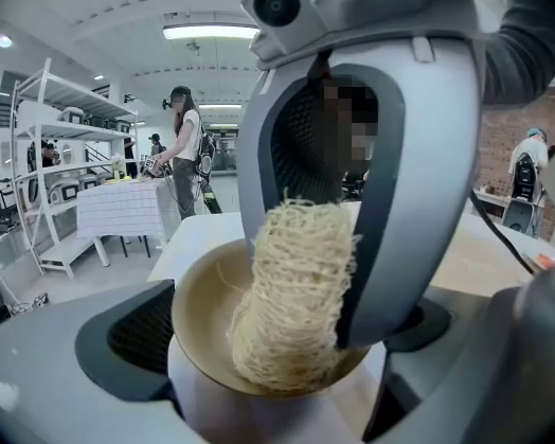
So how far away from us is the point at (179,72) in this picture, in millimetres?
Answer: 2193 millimetres
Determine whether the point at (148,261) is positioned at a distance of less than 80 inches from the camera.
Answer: yes
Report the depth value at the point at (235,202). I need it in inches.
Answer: 127.4 inches
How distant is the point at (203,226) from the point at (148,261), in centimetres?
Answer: 160.1 centimetres
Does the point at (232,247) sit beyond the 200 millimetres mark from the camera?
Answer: no
